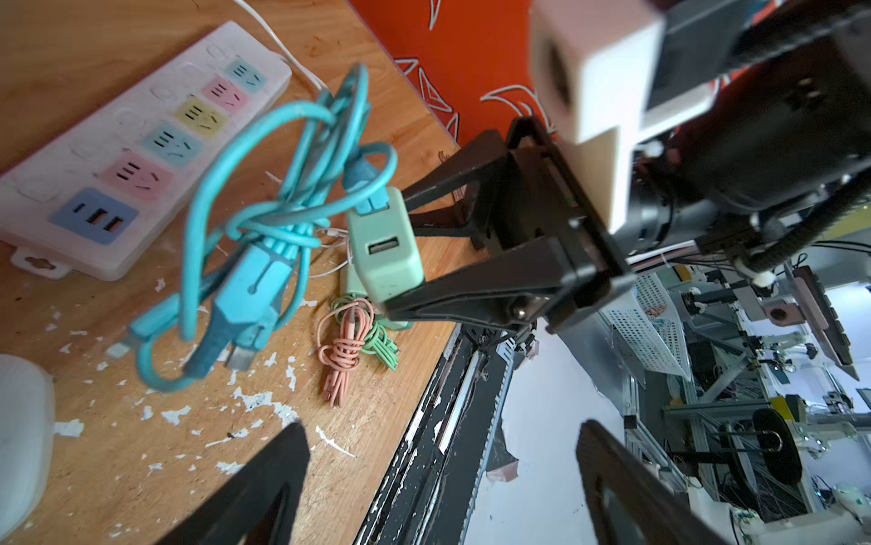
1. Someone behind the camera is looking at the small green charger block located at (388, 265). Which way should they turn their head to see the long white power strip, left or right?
Left.
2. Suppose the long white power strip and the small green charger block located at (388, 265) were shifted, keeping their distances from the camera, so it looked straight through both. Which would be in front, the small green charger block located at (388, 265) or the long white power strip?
The small green charger block.
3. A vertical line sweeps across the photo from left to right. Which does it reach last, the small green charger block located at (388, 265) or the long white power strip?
The small green charger block.
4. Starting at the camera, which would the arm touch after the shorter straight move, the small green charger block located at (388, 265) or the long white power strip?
The small green charger block.
